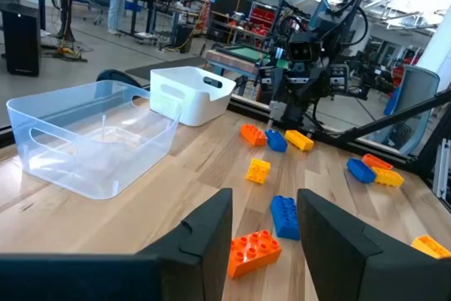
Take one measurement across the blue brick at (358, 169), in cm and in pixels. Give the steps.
Real size ≈ 6.8 cm
Edge pixels: (349, 159), (371, 182)
Apparent size = √((371 − 349)² + (182 − 159)²) = 32 px
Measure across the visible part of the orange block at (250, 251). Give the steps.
Real size ≈ 3.5 cm
Edge pixels: (245, 236), (257, 268)
Apparent size = √((257 − 245)² + (268 − 236)²) = 34 px
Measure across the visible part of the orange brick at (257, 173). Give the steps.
Real size ≈ 3.4 cm
Edge pixels: (255, 181), (261, 161)
Apparent size = √((261 − 255)² + (181 − 161)²) = 21 px
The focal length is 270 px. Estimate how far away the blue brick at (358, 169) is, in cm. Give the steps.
Distance from the camera = focal length × real size / apparent size = 270 × 6.8 / 32 = 57.4 cm
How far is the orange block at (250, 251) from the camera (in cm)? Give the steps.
Distance from the camera = focal length × real size / apparent size = 270 × 3.5 / 34 = 27.8 cm
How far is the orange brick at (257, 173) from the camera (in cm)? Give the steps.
Distance from the camera = focal length × real size / apparent size = 270 × 3.4 / 21 = 43.7 cm
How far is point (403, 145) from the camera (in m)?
2.066
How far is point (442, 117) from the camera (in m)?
0.660
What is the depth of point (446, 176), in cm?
64.6
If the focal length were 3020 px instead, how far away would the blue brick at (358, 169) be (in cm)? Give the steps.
Distance from the camera = focal length × real size / apparent size = 3020 × 6.8 / 32 = 641.8 cm
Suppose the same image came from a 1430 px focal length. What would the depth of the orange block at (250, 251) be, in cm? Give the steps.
Distance from the camera = focal length × real size / apparent size = 1430 × 3.5 / 34 = 147.2 cm
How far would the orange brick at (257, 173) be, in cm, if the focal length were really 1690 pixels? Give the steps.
Distance from the camera = focal length × real size / apparent size = 1690 × 3.4 / 21 = 273.6 cm
